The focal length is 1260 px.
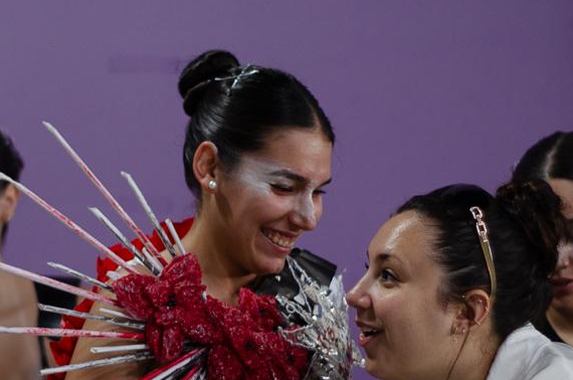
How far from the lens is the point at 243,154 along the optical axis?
242cm

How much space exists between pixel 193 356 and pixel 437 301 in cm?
45

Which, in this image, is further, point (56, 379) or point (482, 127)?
point (482, 127)

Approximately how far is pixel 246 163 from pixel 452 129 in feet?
3.22

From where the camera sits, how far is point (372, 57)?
128 inches

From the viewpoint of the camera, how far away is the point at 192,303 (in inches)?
89.9

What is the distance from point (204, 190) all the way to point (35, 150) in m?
0.90

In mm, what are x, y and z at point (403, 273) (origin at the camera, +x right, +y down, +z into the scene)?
(207, 149, 2253)

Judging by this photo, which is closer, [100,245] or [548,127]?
[100,245]

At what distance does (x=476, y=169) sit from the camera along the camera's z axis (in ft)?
10.7

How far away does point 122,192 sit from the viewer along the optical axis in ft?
10.5

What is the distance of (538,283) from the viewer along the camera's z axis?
2293 mm

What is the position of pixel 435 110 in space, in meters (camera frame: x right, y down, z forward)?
(0.38, -0.20, 3.25)

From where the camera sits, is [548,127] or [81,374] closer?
[81,374]

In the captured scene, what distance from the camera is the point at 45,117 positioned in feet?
10.6

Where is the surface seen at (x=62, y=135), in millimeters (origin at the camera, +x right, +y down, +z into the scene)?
(-576, -142, 3223)

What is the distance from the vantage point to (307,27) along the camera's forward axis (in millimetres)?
3238

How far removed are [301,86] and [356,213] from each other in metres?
0.80

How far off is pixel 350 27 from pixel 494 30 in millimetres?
363

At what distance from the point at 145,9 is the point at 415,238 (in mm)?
1250

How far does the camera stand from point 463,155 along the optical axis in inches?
128
